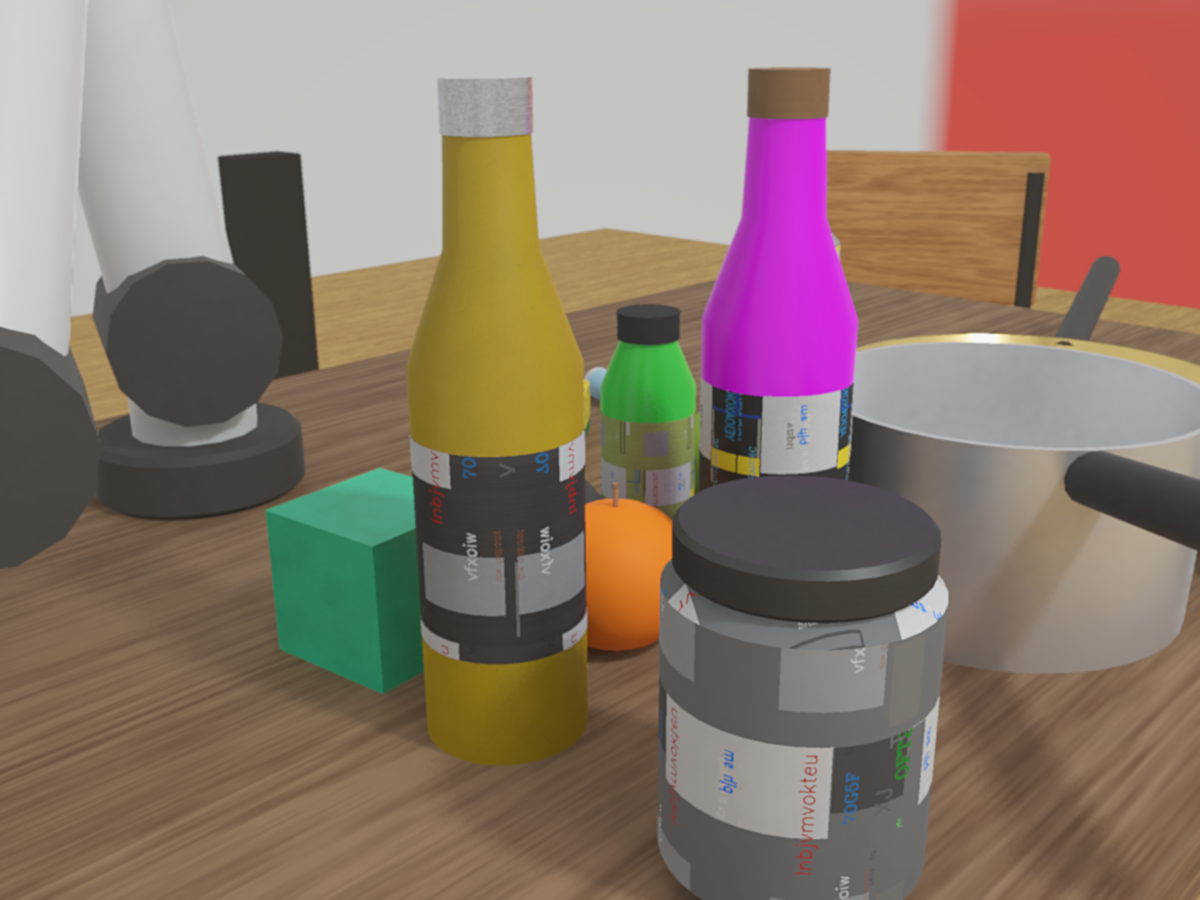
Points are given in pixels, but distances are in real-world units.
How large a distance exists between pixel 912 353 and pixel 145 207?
0.391 meters

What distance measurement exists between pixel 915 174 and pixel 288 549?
1.783 metres

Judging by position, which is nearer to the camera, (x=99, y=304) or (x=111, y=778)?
(x=111, y=778)

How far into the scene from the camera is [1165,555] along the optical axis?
48.8 cm

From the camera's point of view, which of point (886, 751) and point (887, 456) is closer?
point (886, 751)

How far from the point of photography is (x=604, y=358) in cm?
97.0

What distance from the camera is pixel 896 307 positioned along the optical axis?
1.139m

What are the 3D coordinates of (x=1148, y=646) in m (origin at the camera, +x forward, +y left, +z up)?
(0.502, -0.224, -0.080)

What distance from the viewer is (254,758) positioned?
438 mm

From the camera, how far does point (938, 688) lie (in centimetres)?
34.7

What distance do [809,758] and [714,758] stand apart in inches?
1.06

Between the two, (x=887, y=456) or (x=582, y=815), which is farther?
(x=887, y=456)

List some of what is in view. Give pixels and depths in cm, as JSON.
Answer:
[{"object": "cube", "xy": [350, 579], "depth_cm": 47.3}, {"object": "pot", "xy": [1040, 504], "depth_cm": 46.7}]

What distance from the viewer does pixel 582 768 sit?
43.1cm

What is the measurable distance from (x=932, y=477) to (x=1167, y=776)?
0.438 feet

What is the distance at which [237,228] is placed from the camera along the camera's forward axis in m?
3.163

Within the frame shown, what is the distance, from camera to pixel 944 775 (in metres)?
0.425

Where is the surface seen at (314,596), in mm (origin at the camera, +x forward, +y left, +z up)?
(491, 114, -58)
